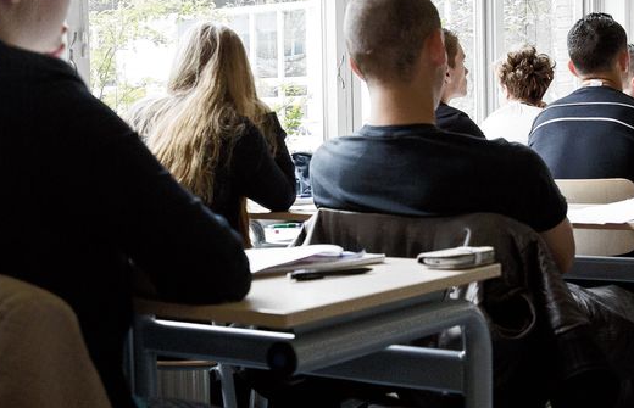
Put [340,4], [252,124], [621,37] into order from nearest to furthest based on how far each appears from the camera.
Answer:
[252,124]
[621,37]
[340,4]

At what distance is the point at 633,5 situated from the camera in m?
6.89

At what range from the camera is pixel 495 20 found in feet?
18.8

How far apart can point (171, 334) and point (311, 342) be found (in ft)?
1.02

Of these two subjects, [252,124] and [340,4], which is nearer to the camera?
[252,124]

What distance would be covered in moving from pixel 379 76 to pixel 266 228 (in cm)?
166

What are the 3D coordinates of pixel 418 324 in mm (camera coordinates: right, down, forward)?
(126, 149, 1418)

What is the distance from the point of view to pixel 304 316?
119 centimetres

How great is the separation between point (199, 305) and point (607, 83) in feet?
7.59

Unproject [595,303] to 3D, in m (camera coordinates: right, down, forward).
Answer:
(0.53, 0.19, 2.15)

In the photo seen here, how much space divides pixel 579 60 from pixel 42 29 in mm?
2249

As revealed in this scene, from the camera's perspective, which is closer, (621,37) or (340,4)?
(621,37)

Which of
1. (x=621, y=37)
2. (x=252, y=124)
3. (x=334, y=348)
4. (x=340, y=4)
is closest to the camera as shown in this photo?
(x=334, y=348)

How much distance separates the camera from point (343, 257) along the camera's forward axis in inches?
60.8

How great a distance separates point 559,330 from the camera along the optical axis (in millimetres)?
1673

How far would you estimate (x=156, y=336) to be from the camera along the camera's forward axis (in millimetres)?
1536

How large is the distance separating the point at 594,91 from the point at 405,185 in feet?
5.07

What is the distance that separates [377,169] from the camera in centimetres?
185

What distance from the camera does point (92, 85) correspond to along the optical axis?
3.41m

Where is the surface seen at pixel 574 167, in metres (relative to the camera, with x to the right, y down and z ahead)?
(0.71, -0.10, 3.15)

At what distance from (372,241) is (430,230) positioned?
11cm

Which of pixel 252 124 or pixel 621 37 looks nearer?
pixel 252 124

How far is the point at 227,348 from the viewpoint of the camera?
55.1 inches
